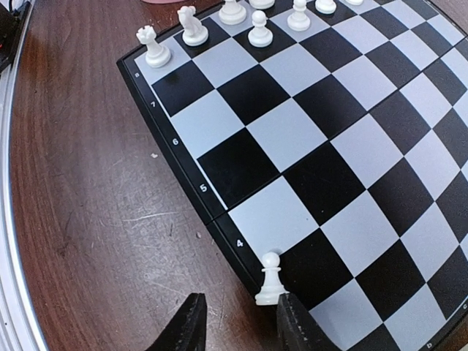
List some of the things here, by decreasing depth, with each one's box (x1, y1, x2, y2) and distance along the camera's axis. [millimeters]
1. white chess knight: [178, 6, 208, 46], 144 mm
2. black white chessboard: [118, 0, 468, 351], 122 mm

